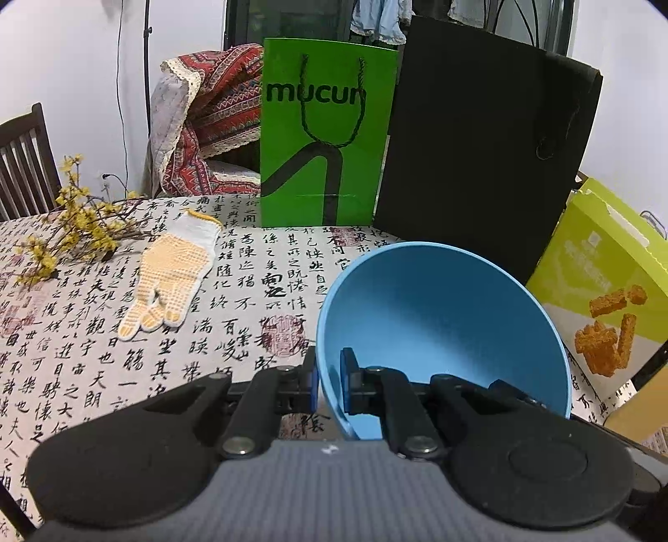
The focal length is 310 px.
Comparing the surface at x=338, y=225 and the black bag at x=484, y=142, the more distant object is the surface at x=338, y=225.
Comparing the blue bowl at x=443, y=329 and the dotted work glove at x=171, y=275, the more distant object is the dotted work glove.
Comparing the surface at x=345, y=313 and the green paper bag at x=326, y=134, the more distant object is the green paper bag at x=326, y=134.
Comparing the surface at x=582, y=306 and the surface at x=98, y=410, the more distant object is the surface at x=582, y=306.
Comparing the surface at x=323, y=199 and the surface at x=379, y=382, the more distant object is the surface at x=323, y=199.
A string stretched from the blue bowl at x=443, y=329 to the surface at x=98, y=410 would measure 32 centimeters.
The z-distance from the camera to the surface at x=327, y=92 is 35 centimeters.
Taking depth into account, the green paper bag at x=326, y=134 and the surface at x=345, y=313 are 30 centimeters apart.
